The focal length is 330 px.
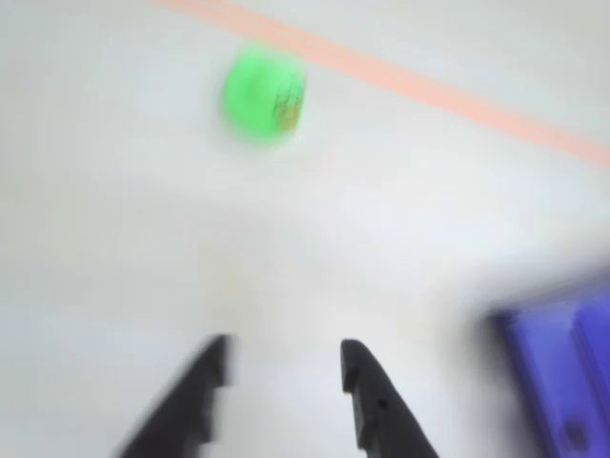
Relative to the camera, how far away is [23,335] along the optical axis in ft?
0.59
